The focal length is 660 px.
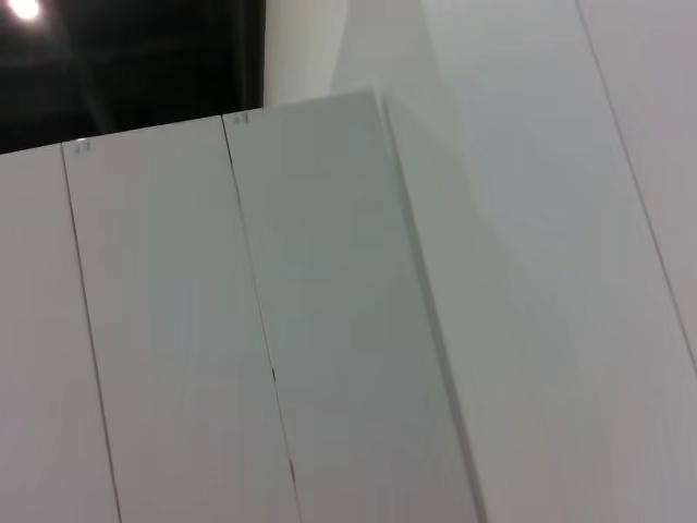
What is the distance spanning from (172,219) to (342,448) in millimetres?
670

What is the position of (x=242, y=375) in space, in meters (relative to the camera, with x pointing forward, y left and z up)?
(1.519, 0.261, -0.258)

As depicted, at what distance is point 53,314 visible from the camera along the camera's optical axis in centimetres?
153.1

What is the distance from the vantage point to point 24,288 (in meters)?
1.541

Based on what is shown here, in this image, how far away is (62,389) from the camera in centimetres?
149.7

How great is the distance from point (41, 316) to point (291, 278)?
1.887 ft

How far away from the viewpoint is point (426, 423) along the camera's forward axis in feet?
4.923

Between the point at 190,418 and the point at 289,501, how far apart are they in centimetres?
28.8

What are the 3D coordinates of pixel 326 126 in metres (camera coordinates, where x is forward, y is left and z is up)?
(1.622, 0.073, 0.336)

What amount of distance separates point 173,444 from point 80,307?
38.3cm

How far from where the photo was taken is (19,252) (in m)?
1.558

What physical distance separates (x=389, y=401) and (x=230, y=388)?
365 mm

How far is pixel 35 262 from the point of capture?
1555 millimetres

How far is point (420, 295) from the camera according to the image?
155.6 centimetres

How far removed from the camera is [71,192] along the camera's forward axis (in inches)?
62.66

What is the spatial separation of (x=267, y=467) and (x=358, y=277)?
0.477m

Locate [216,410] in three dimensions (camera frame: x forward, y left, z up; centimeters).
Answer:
(150.1, 31.7, -33.3)

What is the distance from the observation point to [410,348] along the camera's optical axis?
1.531 m
